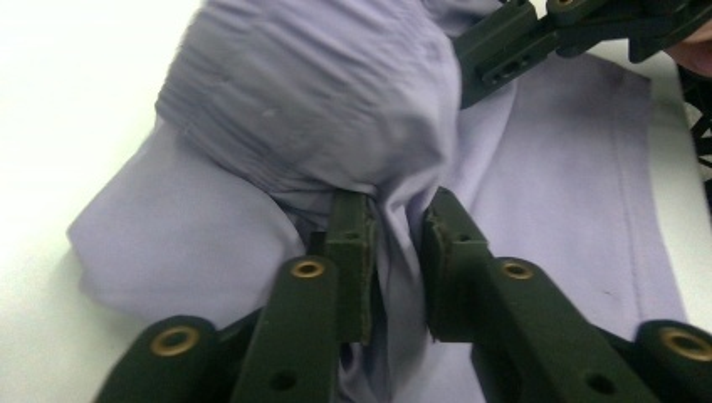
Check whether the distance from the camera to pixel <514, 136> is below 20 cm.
yep
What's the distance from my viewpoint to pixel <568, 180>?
approx. 16.1 cm
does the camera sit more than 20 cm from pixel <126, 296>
nope
